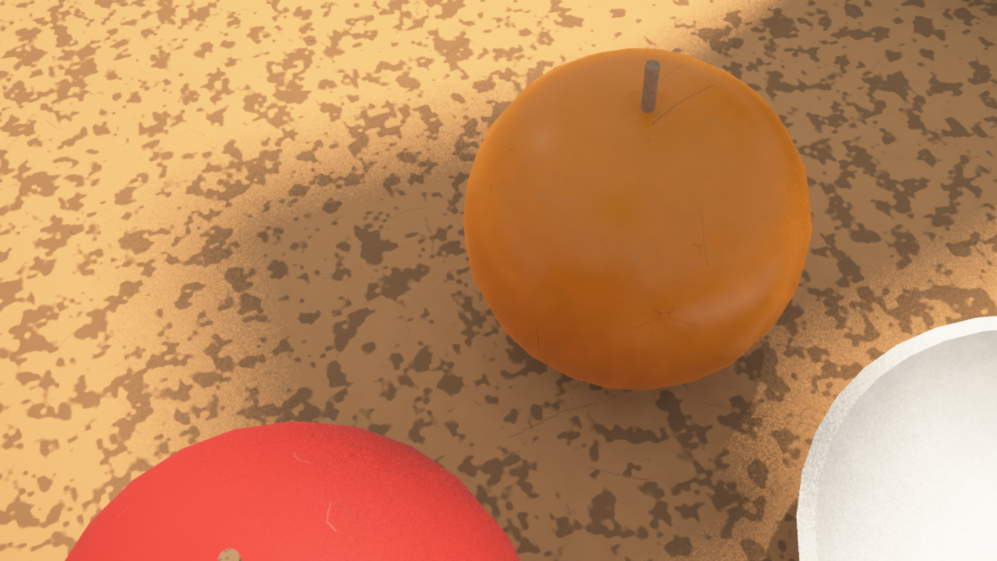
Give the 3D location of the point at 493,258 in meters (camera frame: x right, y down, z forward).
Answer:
(-0.001, -0.004, 0.206)

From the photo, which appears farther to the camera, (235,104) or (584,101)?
(235,104)

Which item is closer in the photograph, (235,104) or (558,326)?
(558,326)

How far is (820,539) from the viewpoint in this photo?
0.630 feet

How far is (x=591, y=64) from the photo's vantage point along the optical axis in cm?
21.0

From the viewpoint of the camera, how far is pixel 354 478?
0.154 m

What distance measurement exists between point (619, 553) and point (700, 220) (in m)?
0.068

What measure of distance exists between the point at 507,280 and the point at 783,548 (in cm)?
7.4

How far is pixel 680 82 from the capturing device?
203mm

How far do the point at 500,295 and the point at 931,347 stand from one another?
80 mm

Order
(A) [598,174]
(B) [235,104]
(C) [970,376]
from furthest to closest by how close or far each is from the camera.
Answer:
(B) [235,104], (C) [970,376], (A) [598,174]

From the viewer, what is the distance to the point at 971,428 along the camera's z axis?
21.7 centimetres

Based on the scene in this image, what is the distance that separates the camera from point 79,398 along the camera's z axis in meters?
0.238

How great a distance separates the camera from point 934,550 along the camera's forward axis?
21.0 centimetres

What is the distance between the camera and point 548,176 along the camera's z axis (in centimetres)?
19.6

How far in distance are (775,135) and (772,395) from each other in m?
0.059

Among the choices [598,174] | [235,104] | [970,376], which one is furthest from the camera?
[235,104]

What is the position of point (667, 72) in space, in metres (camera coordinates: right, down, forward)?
(0.031, -0.038, 0.205)

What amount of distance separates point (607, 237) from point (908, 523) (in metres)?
0.081

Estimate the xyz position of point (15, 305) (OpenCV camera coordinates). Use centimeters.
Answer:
(-10.8, 0.5, 25.2)

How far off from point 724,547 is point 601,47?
0.139m

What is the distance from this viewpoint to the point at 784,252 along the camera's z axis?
201 mm
